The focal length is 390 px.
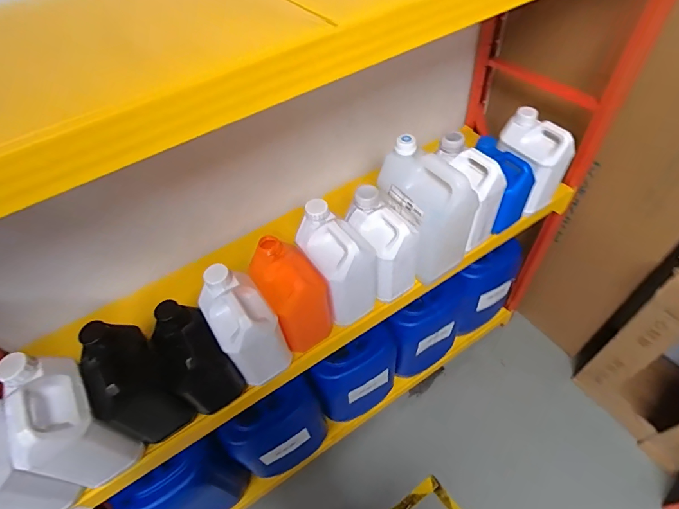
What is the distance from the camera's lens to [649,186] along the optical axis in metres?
1.01

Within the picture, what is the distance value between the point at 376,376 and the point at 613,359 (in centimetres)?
80.0

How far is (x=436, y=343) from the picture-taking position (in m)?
1.30

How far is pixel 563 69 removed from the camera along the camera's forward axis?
1070mm

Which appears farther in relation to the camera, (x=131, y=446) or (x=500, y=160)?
(x=500, y=160)

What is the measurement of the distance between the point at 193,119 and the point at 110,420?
0.49 meters

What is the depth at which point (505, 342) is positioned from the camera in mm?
1587

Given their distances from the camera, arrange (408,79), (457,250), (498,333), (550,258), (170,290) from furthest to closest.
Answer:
(498,333) → (550,258) → (408,79) → (170,290) → (457,250)

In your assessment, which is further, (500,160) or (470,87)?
(470,87)

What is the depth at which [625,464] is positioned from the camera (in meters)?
1.35

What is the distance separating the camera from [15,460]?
54.2cm

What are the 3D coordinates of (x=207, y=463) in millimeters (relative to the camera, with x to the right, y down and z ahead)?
(-337, 535, 996)

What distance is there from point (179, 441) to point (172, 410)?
111 millimetres

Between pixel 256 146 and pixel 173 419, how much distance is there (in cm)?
63.1

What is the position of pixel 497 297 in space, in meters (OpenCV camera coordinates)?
(0.540, 0.146, 1.334)

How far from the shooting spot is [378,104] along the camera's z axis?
1.13 metres

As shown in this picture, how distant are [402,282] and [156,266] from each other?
1.969ft

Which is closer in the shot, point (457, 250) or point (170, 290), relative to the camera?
point (457, 250)

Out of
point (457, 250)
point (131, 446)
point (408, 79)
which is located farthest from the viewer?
point (408, 79)

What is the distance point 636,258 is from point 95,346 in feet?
4.53

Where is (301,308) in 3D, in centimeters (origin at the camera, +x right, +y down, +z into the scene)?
(-6.8, 9.8, 70.0)

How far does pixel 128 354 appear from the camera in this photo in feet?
2.01

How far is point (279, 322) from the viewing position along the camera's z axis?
0.69 meters
